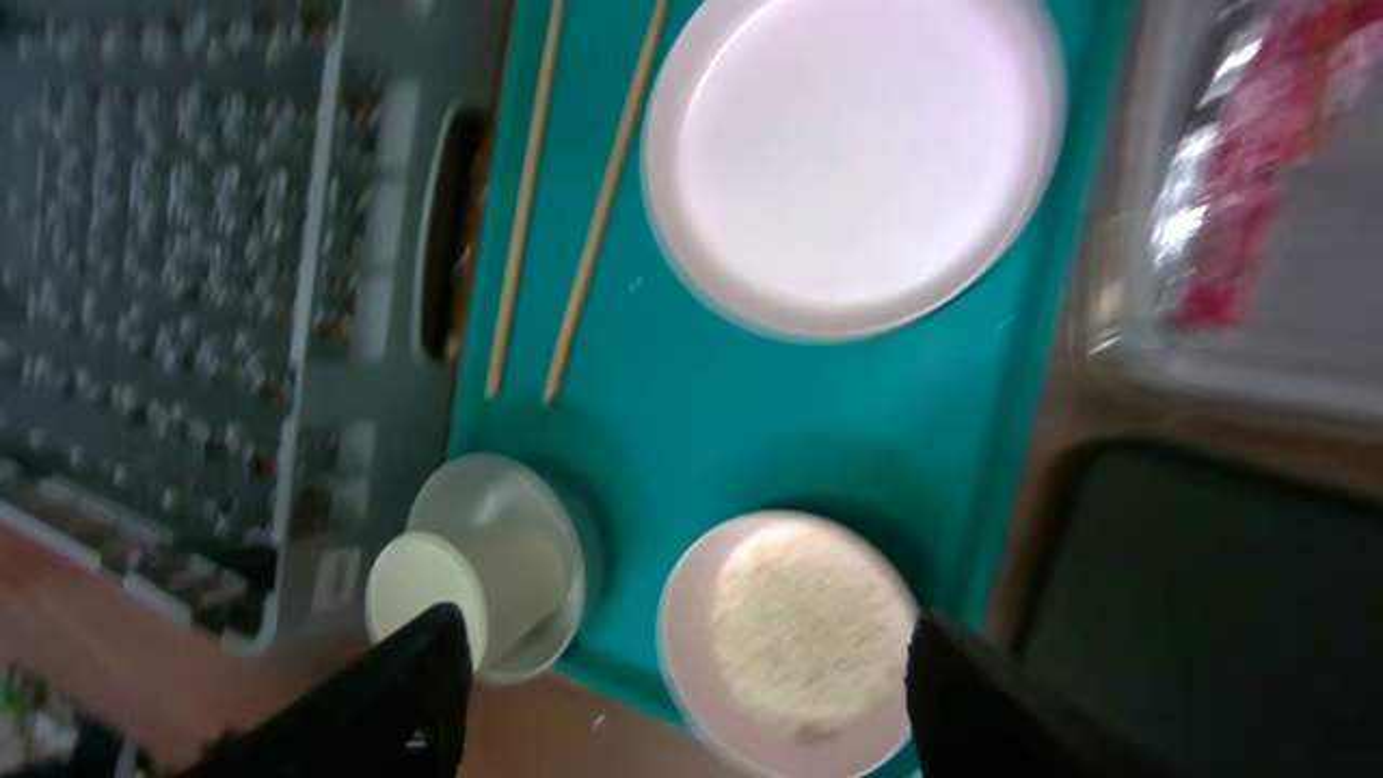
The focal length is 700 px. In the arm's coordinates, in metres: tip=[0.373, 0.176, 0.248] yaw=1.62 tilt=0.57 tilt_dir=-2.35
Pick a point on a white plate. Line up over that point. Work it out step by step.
White plate: at (852, 126)
Going straight down, the gripper lands at: (904, 451)
Offset right in the picture ≈ -0.024 m
Offset up in the picture ≈ 0.151 m
Picture right, in the arm's axes = (cos(yaw), sin(yaw)) = (cos(1.62), sin(1.62)) = (-0.049, 0.999)
Picture up, in the arm's axes = (-sin(yaw), cos(yaw)) = (-0.999, -0.049)
Move = offset right × picture right + offset up × picture up = -0.024 × (-0.049, 0.999) + 0.151 × (-0.999, -0.049) = (-0.150, -0.031) m
Goal = tip + move = (0.373, 0.176) + (-0.150, -0.031) = (0.223, 0.145) m
Length of the move = √((-0.150)² + (-0.031)²) = 0.153 m
Lined up before the move (within 0.02 m)? 0.153 ≥ 0.02, so no
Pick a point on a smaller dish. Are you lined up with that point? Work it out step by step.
Smaller dish: at (742, 701)
Going straight down, the gripper lands at: (904, 451)
Offset right in the picture ≈ -0.073 m
Offset up in the picture ≈ -0.125 m
Picture right, in the arm's axes = (cos(yaw), sin(yaw)) = (cos(1.62), sin(1.62)) = (-0.049, 0.999)
Picture up, in the arm's axes = (-sin(yaw), cos(yaw)) = (-0.999, -0.049)
Move = offset right × picture right + offset up × picture up = -0.073 × (-0.049, 0.999) + (-0.125) × (-0.999, -0.049) = (0.128, -0.067) m
Goal = tip + move = (0.373, 0.176) + (0.128, -0.067) = (0.501, 0.109) m
Length of the move = √(0.128² + (-0.067)²) = 0.144 m
Lined up (within 0.02 m)? 0.144 ≥ 0.02, so no
